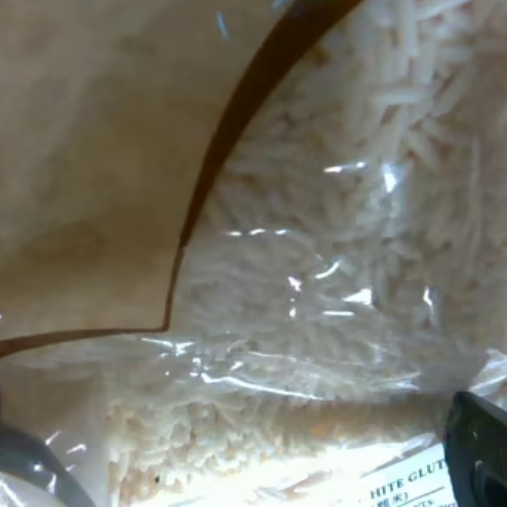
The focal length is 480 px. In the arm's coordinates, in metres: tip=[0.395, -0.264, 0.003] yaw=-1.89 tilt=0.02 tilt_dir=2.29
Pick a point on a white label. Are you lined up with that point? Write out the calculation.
White label: at (410, 484)
Where the gripper would land: (209, 416)
Error right in the picture ~ 0.042 m
Error up in the picture ~ -0.015 m
Picture right, in the arm's axes = (cos(yaw), sin(yaw)) = (cos(-1.89), sin(-1.89)) = (-0.314, -0.949)
Picture up, in the arm's axes = (-sin(yaw), cos(yaw)) = (0.949, -0.314)
Move = error right * picture right + error up * picture up = 0.042 * (-0.314, -0.949) + (-0.015) * (0.949, -0.314) = (-0.027, -0.035) m
Goal = tip + move = (0.395, -0.264) + (-0.027, -0.035) = (0.368, -0.299) m
Distance to move = sqrt((-0.027)**2 + (-0.035)**2) = 0.044 m
Lined up (within 0.02 m)? 0.044 >= 0.02, so no
